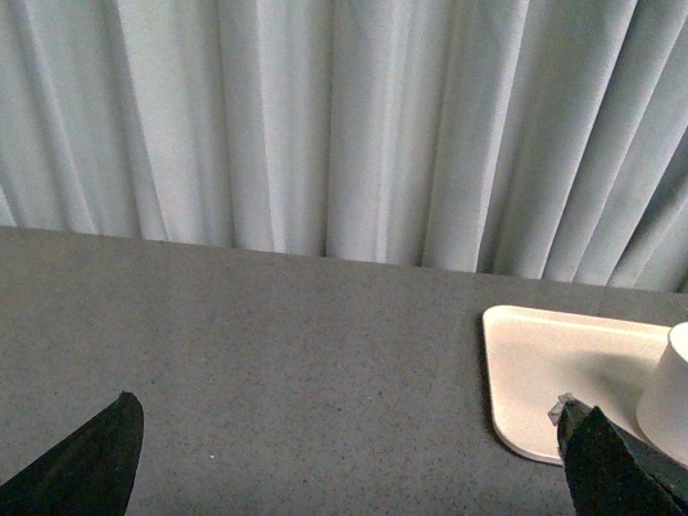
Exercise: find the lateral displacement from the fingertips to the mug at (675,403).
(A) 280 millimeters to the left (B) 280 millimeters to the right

B

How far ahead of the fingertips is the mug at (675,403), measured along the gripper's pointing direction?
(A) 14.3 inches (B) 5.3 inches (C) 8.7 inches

C

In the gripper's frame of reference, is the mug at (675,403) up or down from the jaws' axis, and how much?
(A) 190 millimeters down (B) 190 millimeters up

A

